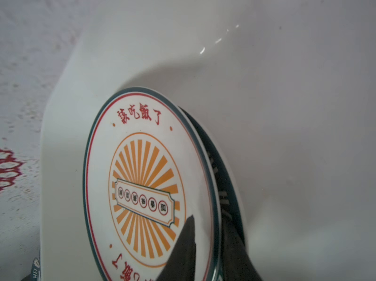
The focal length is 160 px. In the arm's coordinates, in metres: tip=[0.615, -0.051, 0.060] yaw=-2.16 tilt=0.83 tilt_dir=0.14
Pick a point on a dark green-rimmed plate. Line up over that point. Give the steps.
Dark green-rimmed plate: pixel (227, 187)
Where the gripper would land: (207, 225)
Offset right in the picture: about 0.012 m
Offset up in the picture: about 0.021 m
Picture right, in the arm's axes = (cos(yaw), sin(yaw)) = (cos(-2.16), sin(-2.16)) = (-0.556, -0.831)
Picture up, in the arm's axes = (-sin(yaw), cos(yaw)) = (0.831, -0.556)
Move = offset right * picture right + offset up * picture up = 0.012 * (-0.556, -0.831) + 0.021 * (0.831, -0.556) = (0.011, -0.022) m
Goal = tip + move = (0.615, -0.051) + (0.011, -0.022) = (0.626, -0.073) m
Length of the move = sqrt(0.011^2 + (-0.022)^2) = 0.025 m
Lined up to begin with (within 0.02 m)? 0.025 >= 0.02, so no
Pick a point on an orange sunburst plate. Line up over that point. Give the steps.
Orange sunburst plate: pixel (143, 182)
Where the gripper would land: (207, 225)
Offset right in the picture: about -0.071 m
Offset up in the picture: about 0.018 m
Picture right, in the arm's axes = (cos(yaw), sin(yaw)) = (cos(-2.16), sin(-2.16)) = (-0.556, -0.831)
Picture up, in the arm's axes = (-sin(yaw), cos(yaw)) = (0.831, -0.556)
Move = offset right * picture right + offset up * picture up = -0.071 * (-0.556, -0.831) + 0.018 * (0.831, -0.556) = (0.054, 0.049) m
Goal = tip + move = (0.615, -0.051) + (0.054, 0.049) = (0.669, -0.002) m
Length of the move = sqrt(0.054^2 + 0.049^2) = 0.073 m
Lined up to begin with (within 0.02 m)? 0.073 >= 0.02, so no
